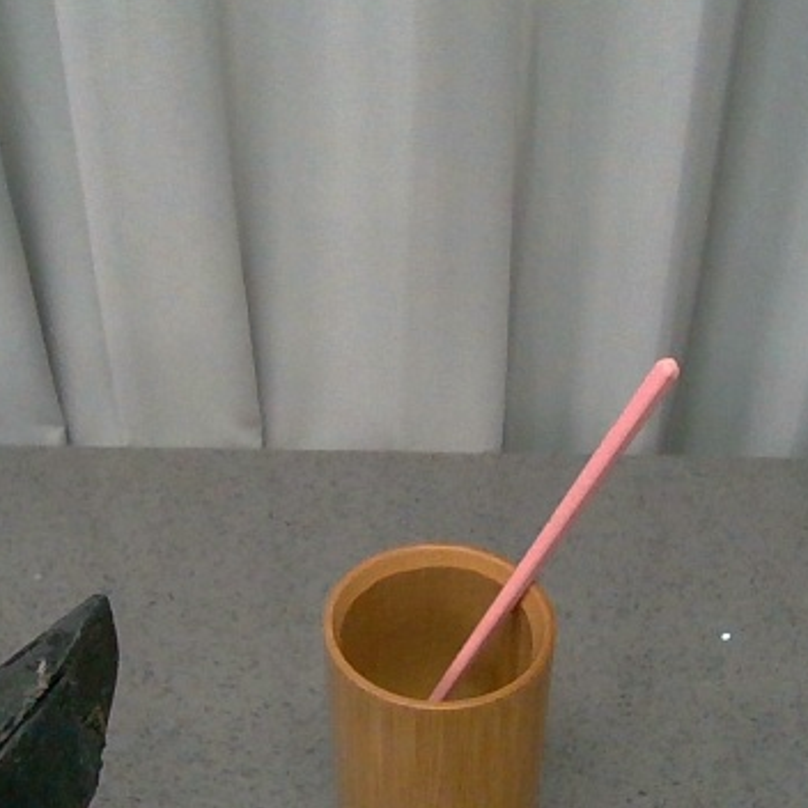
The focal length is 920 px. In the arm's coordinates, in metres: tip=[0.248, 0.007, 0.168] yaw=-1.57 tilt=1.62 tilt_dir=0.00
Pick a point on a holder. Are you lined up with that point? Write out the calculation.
Holder: at (439, 744)
Spot straight below the gripper: below the image
Error right in the image ≈ 0.000 m
Error up in the image ≈ 0.135 m
Image right, in the arm's axes = (cos(yaw), sin(yaw)) = (cos(-1.57), sin(-1.57)) = (0.001, -1.000)
Image up, in the arm's axes = (-sin(yaw), cos(yaw)) = (1.000, 0.001)
Move = error right · image right + error up · image up = 0.000 · (0.001, -1.000) + 0.135 · (1.000, 0.001) = (0.135, 0.000) m
Goal = tip + move = (0.248, 0.007) + (0.135, 0.000) = (0.383, 0.007) m
Distance to move = √(0.135² + 0.000²) = 0.135 m
Lined up (within 0.02 m)? 0.135 ≥ 0.02, so no
